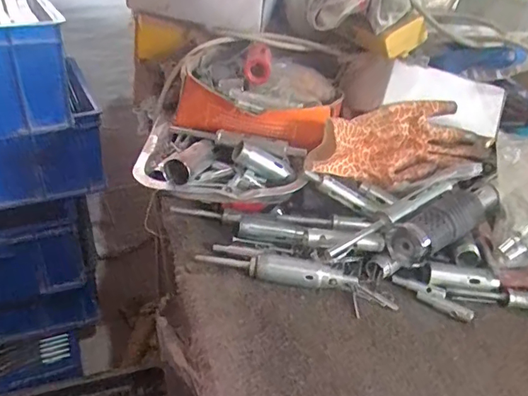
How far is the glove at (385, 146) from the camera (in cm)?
54.6
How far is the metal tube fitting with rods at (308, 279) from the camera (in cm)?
46.3
